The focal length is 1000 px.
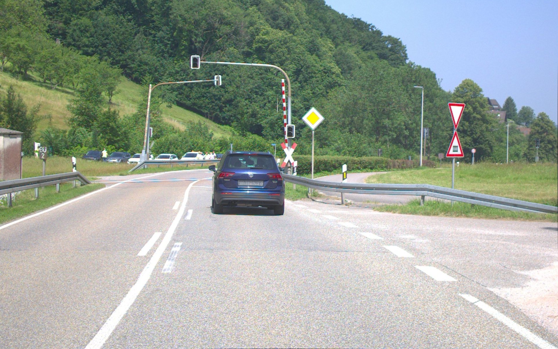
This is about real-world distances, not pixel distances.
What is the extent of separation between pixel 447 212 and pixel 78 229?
11.0 meters

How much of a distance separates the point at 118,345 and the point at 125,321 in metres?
1.25

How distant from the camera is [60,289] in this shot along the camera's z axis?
11.3 metres

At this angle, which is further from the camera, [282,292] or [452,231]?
[452,231]

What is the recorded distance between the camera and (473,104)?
91.3 feet

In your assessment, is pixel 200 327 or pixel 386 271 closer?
pixel 200 327

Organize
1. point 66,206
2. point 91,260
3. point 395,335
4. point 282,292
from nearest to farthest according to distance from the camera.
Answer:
1. point 395,335
2. point 282,292
3. point 91,260
4. point 66,206

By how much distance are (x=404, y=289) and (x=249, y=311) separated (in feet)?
8.30

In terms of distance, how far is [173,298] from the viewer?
35.1ft

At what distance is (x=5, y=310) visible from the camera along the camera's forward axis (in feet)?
32.3

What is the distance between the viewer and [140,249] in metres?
16.1

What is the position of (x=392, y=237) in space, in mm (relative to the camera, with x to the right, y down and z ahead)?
(2229, 1272, 19201)

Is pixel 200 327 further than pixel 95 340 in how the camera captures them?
Yes

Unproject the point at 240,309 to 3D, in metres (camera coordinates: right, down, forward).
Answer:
(-0.37, 1.38, 10.03)

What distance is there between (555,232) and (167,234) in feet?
27.0

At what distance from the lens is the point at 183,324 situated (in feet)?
29.5

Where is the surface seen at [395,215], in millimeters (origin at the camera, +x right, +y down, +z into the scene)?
(3141, 1172, 26434)

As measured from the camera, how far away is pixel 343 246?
16791mm

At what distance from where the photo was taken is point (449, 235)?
20061 millimetres

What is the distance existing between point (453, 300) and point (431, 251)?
19.3 feet

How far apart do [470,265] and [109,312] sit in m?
6.59

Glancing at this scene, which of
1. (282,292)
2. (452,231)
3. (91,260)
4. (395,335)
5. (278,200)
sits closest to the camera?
(395,335)

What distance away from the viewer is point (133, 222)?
852 inches
